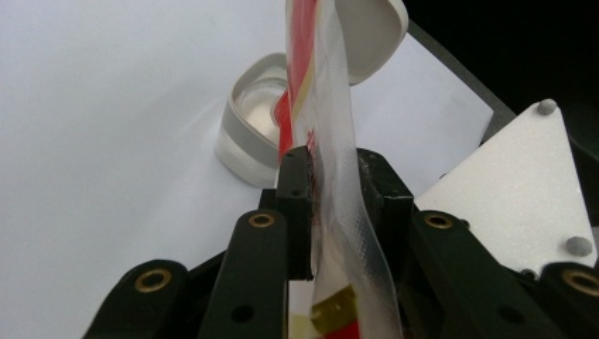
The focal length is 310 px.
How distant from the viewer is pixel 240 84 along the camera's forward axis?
0.225 metres

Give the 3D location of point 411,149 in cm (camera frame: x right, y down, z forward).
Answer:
(14.2, -2.6, 38.8)

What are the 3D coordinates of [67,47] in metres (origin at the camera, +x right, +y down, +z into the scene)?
(-0.218, -0.115, 0.285)

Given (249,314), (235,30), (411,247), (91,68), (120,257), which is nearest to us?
(249,314)

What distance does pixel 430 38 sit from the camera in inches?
47.64

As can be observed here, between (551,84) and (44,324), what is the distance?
1.399 m

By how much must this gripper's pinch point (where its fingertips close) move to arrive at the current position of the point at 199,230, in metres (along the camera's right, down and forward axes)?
(-0.100, 0.054, 0.166)

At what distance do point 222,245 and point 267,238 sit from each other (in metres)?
0.227

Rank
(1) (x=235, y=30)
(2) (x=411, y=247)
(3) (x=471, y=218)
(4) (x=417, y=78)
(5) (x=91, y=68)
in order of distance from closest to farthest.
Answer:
(2) (x=411, y=247) < (3) (x=471, y=218) < (5) (x=91, y=68) < (1) (x=235, y=30) < (4) (x=417, y=78)

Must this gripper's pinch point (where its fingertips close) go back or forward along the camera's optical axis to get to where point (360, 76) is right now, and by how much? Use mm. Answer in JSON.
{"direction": "forward", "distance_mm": 118}

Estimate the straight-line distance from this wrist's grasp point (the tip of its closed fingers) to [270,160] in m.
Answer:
0.128

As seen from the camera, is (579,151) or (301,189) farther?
(579,151)

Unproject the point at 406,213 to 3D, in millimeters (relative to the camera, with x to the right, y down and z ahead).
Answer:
(27, 11, 77)

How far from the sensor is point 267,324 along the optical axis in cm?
4.8

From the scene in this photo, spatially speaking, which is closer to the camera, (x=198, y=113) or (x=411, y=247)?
(x=411, y=247)

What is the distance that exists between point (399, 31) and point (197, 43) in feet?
0.747

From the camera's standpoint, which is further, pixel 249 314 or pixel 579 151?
pixel 579 151

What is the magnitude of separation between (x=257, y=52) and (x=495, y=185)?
302 mm

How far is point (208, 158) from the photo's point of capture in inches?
11.79

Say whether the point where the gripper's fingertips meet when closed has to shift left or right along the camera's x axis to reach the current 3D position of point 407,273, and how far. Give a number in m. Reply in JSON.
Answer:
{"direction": "right", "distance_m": 0.017}

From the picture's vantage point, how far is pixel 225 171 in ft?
0.988

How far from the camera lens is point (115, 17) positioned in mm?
308

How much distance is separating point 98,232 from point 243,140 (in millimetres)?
146

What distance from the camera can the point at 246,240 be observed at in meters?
0.068

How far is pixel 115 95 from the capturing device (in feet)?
0.941

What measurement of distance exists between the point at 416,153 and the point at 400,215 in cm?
33.6

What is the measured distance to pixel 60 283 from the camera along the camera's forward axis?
23.2cm
